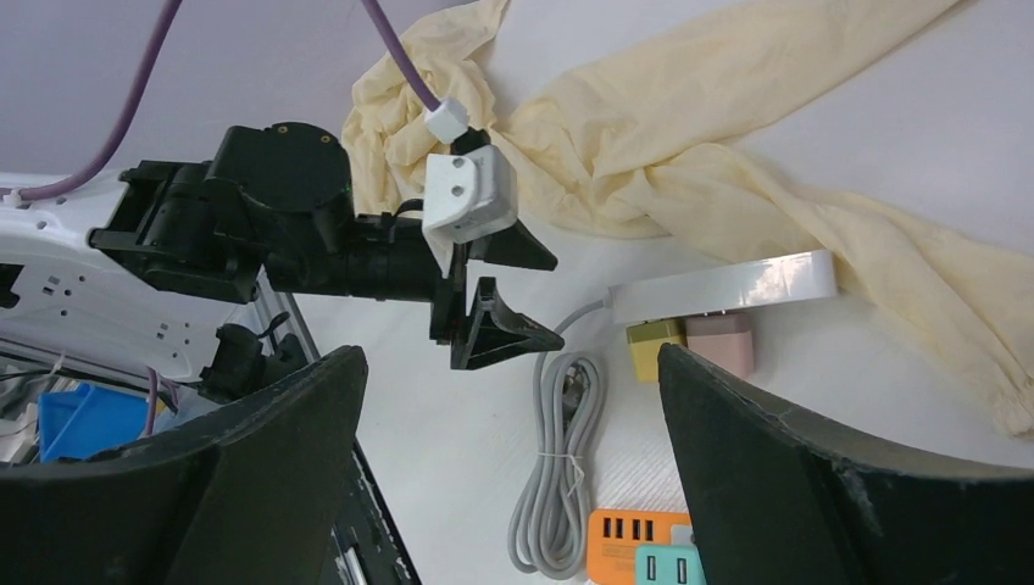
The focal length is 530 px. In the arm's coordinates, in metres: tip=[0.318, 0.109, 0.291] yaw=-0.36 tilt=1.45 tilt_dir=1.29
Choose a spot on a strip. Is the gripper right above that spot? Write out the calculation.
Strip: at (732, 284)
Where the gripper would land: (745, 497)
Offset right in the image: about 0.032 m, ignoring height (the point only appears left of the landing spot because of the viewpoint)
Offset up in the image: about 0.130 m
Image right, in the arm's axes = (cos(yaw), sin(yaw)) = (cos(-0.36), sin(-0.36)) = (0.936, -0.352)
Image up, in the arm's axes = (-sin(yaw), cos(yaw)) = (0.352, 0.936)
Move = offset right * image right + offset up * image up = 0.032 * (0.936, -0.352) + 0.130 * (0.352, 0.936) = (0.076, 0.110) m
Goal = tip + move = (0.318, 0.109) + (0.076, 0.110) = (0.394, 0.219) m
Distance to move = sqrt(0.076^2 + 0.110^2) = 0.134 m
Lined up (within 0.02 m)? 0.134 >= 0.02, so no
